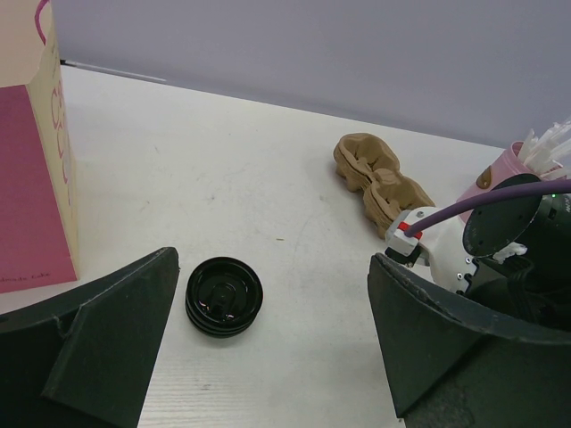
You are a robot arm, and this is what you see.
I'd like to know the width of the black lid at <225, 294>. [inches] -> 3.4 inches
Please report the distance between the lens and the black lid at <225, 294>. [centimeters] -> 41.9 centimeters
